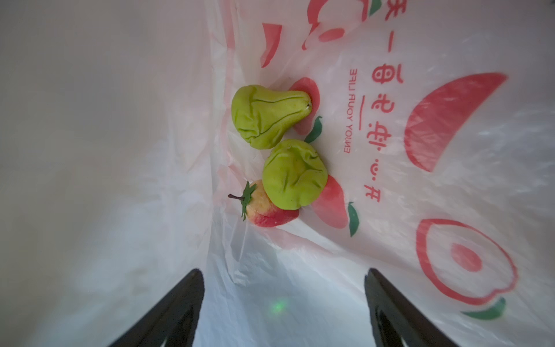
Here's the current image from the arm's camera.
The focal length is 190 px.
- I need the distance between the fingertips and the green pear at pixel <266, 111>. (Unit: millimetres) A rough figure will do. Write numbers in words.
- One hundred thirty-six millimetres.
